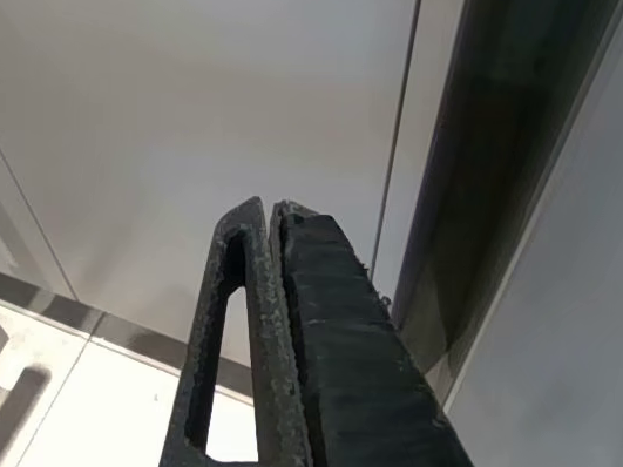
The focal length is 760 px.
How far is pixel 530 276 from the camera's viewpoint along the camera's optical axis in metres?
0.325

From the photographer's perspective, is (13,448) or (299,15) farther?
(13,448)

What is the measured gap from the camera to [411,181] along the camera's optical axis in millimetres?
434

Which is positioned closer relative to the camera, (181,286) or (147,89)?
(147,89)

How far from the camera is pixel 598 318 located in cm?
32.5

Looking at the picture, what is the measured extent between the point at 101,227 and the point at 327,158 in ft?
0.847

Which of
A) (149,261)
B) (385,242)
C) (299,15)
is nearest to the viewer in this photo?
(299,15)

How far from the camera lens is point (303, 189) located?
1.547 ft

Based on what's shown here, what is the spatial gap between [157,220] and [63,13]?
19.9cm

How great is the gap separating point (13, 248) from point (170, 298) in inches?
7.07

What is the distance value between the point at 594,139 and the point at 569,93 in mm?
22

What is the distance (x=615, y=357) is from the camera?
34.0cm

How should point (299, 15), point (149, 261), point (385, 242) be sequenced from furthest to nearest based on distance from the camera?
point (149, 261) > point (385, 242) > point (299, 15)

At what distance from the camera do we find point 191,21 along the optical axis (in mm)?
384

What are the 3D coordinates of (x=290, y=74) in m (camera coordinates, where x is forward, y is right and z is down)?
(0.393, -0.013, -0.082)

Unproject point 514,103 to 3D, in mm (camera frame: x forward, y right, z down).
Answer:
(375, 95, -62)

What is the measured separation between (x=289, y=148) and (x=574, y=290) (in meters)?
0.188

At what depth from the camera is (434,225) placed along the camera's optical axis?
1.576 feet

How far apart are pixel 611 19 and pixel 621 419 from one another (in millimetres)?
216

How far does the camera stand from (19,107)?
0.508 m

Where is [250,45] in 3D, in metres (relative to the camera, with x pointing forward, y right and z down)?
(0.384, -0.033, -0.096)

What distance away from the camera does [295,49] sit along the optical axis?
37.8cm
